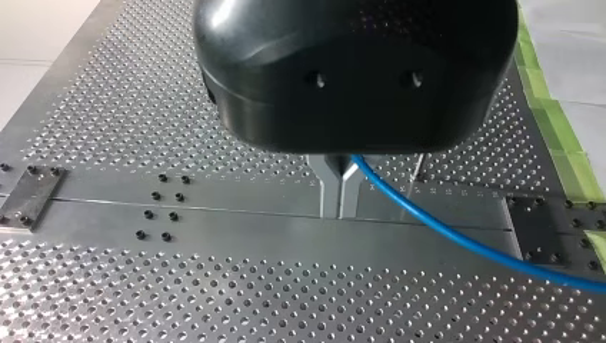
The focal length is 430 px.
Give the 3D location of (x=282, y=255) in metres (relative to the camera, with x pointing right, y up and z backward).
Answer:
(-0.030, -0.081, -0.502)

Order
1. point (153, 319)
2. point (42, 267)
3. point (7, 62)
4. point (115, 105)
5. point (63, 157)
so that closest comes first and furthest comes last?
1. point (153, 319)
2. point (42, 267)
3. point (63, 157)
4. point (115, 105)
5. point (7, 62)

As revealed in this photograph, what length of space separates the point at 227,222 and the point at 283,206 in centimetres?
7.2

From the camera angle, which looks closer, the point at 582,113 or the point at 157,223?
the point at 157,223

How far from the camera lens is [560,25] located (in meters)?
0.864

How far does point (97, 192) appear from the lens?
0.557 metres

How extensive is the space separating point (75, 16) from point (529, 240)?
0.868 meters

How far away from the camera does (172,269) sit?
1.600 ft

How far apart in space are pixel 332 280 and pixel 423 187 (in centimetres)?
18.7

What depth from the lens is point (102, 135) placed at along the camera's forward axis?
0.625m

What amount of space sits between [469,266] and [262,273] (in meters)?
0.236

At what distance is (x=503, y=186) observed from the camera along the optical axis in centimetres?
57.9

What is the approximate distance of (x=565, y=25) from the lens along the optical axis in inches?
34.07

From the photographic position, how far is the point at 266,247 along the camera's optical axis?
1.668 feet

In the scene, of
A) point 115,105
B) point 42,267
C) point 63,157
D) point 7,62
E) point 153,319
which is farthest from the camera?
point 7,62

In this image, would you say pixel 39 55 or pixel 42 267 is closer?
pixel 42 267

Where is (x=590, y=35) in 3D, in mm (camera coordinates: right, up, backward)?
(556, 295, -853)

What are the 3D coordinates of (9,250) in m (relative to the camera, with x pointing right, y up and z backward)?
(-0.342, -0.075, -0.499)

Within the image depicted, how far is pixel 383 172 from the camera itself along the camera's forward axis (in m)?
0.591

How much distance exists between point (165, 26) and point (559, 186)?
0.714m

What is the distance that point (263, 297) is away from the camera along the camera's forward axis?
467 mm

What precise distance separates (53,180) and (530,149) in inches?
25.67

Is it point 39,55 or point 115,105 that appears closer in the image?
point 115,105
